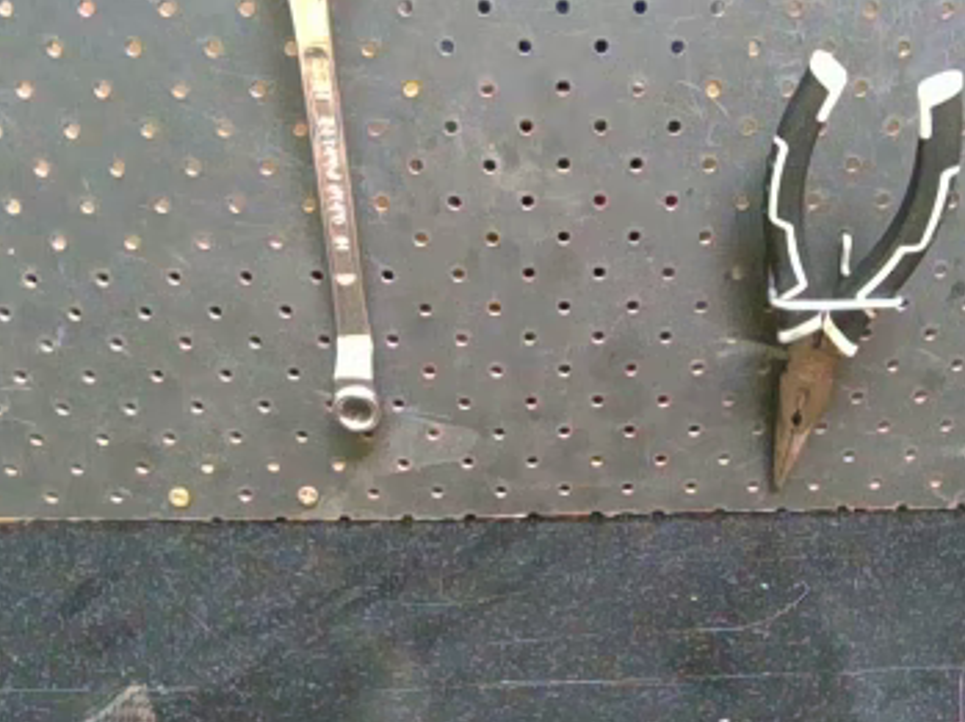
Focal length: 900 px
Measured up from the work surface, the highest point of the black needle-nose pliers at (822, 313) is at 17.5 cm.
